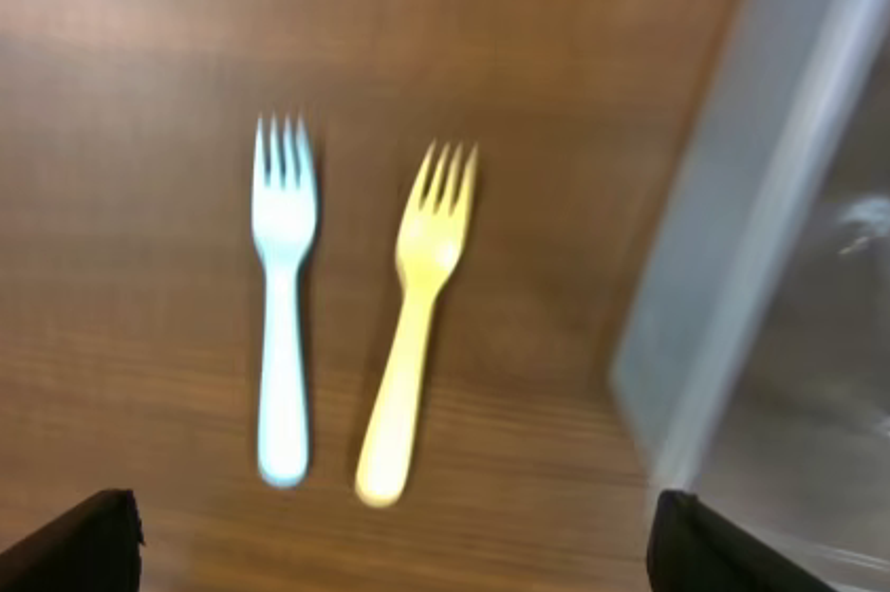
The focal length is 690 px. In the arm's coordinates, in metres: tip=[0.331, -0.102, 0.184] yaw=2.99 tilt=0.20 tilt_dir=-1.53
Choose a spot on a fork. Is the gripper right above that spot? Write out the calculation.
Fork: pixel (432, 233)
Spot straight below the gripper: (416, 245)
Offset right in the picture ≈ 0.006 m
Offset up in the picture ≈ 0.005 m
Picture right, in the arm's axes = (cos(yaw), sin(yaw)) = (cos(2.99), sin(2.99)) = (-0.989, 0.151)
Picture up, in the arm's axes = (-sin(yaw), cos(yaw)) = (-0.151, -0.989)
Move = offset right × picture right + offset up × picture up = 0.006 × (-0.989, 0.151) + 0.005 × (-0.151, -0.989) = (-0.007, -0.004) m
Goal = tip + move = (0.331, -0.102) + (-0.007, -0.004) = (0.324, -0.106) m
Distance to move = √((-0.007)² + (-0.004)²) = 0.008 m
Lined up (within 0.02 m)? 0.008 < 0.02, so yes
